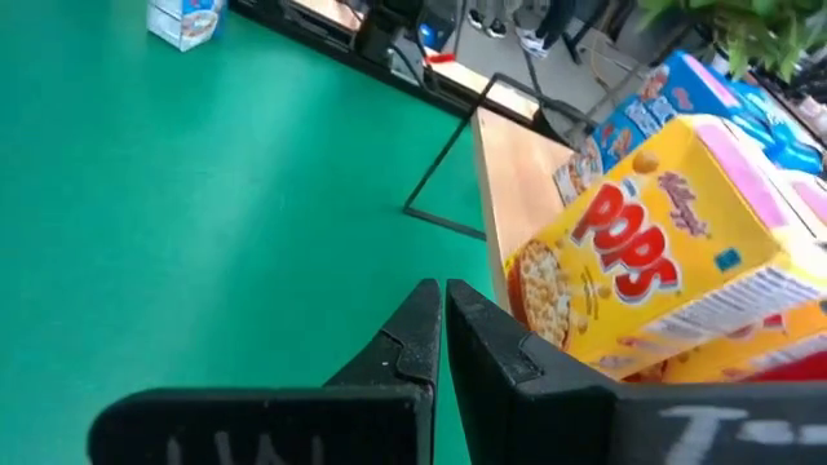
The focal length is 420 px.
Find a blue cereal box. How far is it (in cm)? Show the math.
Location: (185, 21)
Edges: (147, 25), (222, 25)
Span in pixels = 222 - 147 = 75 px
Physical span ≈ 7.9 cm
Distance = focal length · physical span / span in pixels = 420 · 7.9 / 75 = 44.2 cm
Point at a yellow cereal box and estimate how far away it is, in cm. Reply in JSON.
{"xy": [679, 253], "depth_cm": 14.9}
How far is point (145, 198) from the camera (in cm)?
33.3
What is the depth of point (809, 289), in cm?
13.3
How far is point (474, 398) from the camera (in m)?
0.08
